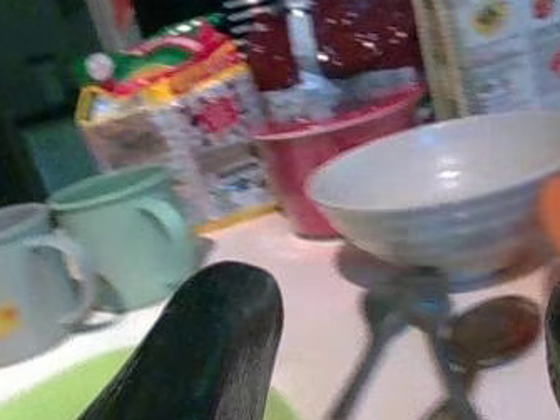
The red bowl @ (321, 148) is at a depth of 0.45m.
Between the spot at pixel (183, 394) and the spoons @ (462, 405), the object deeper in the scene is the spoons @ (462, 405).
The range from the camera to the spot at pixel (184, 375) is 0.07m.
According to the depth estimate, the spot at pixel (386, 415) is 0.26m from the camera.
